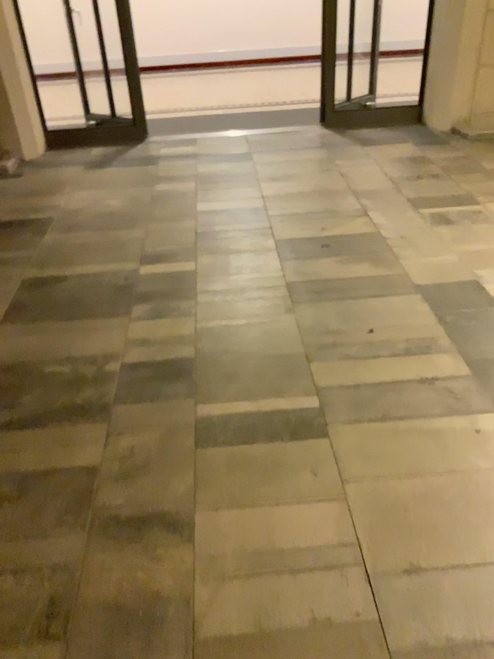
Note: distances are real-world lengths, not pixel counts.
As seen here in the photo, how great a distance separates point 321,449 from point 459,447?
1.46 feet

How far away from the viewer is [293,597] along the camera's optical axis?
4.62 ft

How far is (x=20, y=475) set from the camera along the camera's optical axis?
1778 millimetres

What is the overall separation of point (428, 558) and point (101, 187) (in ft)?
11.1

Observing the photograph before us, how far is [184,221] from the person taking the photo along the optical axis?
3407mm

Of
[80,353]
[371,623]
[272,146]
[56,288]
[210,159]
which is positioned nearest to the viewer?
[371,623]

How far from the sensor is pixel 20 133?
4667 millimetres

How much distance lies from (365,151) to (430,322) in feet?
8.55

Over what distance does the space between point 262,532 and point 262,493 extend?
137mm

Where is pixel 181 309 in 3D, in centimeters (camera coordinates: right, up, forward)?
(-30, 9, 257)

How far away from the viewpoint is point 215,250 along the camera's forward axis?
10.1 feet

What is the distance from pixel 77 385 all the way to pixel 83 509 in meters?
0.61

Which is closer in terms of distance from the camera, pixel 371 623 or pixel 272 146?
pixel 371 623

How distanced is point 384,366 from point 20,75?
13.4 ft

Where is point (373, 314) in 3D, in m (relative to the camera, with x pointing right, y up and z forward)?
(0.56, 0.07, 2.47)

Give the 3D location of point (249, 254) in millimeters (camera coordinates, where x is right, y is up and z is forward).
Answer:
(11, 403, 3006)

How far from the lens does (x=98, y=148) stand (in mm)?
4788

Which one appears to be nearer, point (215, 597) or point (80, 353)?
point (215, 597)

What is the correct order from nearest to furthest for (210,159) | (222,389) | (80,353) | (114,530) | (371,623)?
(371,623), (114,530), (222,389), (80,353), (210,159)

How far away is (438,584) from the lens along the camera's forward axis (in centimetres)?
142

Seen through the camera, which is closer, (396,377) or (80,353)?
(396,377)

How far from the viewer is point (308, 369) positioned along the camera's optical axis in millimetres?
2175

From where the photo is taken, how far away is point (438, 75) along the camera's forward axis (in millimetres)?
4750
